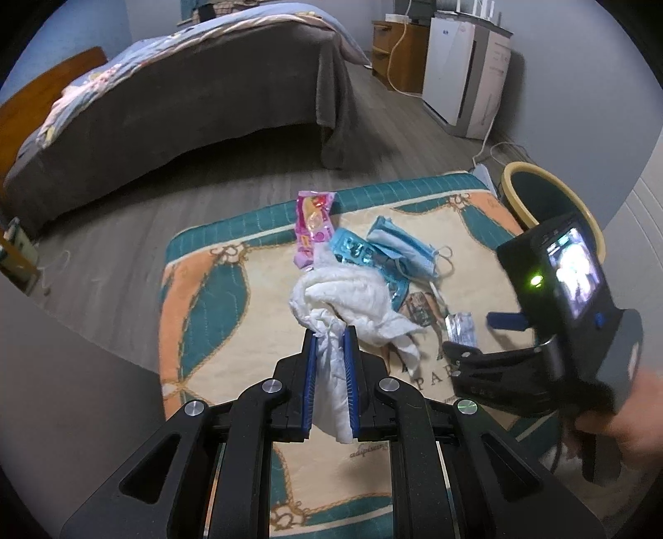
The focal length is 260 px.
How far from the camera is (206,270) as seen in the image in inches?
11.01

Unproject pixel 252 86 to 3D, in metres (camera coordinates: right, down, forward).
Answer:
(-0.224, -0.526, 0.548)

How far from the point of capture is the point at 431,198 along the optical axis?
13.09 inches

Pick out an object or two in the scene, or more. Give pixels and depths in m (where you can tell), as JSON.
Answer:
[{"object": "bin", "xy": [518, 165], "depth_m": 0.365}, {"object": "wooden cabinet", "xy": [398, 50]}, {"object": "white appliance", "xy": [460, 71]}, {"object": "cable", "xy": [485, 143]}, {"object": "bed", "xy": [187, 112], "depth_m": 0.570}]

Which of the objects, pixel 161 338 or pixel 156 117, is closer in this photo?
pixel 161 338

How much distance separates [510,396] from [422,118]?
1.28m

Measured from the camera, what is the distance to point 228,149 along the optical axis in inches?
34.18

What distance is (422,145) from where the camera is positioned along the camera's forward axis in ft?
2.83

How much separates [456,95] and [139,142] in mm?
1238

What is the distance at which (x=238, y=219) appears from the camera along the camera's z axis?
31.6cm

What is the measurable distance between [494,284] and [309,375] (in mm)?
273

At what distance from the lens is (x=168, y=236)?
2.067 feet

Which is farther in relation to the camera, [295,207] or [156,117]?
[156,117]

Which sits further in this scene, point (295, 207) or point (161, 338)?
point (295, 207)

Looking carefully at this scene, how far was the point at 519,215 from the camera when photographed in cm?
30.4

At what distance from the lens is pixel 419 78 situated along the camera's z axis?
3.868 feet

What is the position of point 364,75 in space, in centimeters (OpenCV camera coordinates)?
(25.0, -151.3, 150.9)

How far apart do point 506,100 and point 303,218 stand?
3.886 feet
